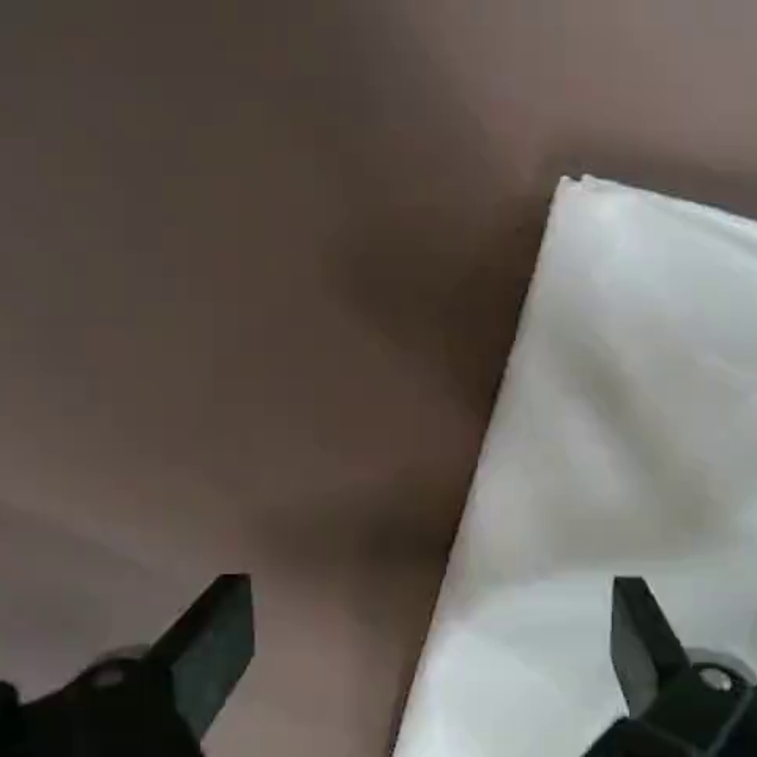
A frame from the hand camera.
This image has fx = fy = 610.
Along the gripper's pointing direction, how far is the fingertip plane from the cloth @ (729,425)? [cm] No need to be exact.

5

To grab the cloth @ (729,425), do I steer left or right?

right

